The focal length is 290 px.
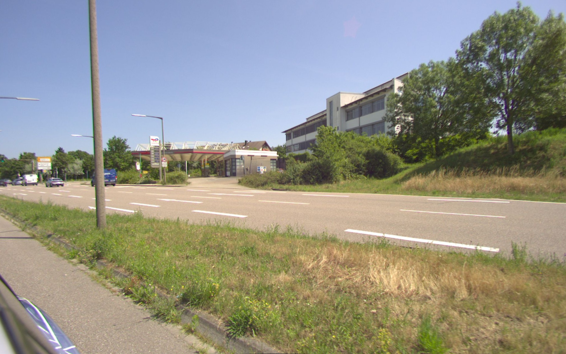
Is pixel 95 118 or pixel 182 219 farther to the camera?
pixel 182 219

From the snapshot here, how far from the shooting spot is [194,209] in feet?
43.4

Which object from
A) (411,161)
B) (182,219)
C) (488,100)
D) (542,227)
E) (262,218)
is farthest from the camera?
(411,161)

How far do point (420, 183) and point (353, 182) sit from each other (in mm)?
8531

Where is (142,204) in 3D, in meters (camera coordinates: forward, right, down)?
(16.03, -7.40, 1.53)

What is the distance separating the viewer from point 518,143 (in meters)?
21.9

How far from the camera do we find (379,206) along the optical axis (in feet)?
37.2

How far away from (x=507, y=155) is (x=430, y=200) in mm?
12683

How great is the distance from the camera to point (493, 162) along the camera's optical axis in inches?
826

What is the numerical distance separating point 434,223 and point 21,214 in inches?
591

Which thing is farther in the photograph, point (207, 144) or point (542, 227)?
point (207, 144)

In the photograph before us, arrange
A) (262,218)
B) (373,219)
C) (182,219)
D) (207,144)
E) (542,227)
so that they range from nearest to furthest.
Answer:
(542,227)
(373,219)
(262,218)
(182,219)
(207,144)

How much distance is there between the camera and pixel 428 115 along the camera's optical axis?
31.6 metres

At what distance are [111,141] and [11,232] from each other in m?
61.6

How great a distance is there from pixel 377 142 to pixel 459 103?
2123 centimetres

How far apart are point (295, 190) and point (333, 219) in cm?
1349

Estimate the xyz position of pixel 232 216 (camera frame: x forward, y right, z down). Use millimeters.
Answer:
(10487, -1655, 1391)

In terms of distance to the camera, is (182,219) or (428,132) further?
(428,132)

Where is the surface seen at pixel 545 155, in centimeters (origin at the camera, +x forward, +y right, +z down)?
(1960, 1781, -132)

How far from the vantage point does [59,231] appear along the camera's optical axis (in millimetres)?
7490

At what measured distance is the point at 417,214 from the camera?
928cm

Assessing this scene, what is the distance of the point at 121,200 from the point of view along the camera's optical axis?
1999 cm

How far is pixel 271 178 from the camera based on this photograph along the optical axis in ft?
87.7
